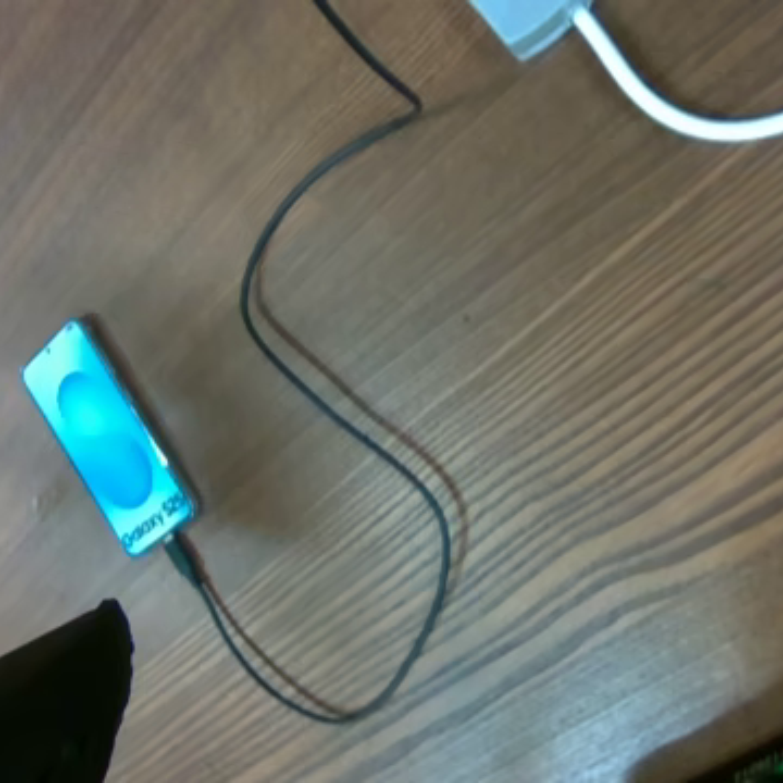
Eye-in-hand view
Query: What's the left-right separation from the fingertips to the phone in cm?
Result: 21.1 to the left
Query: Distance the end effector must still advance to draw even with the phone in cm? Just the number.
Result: 30.0
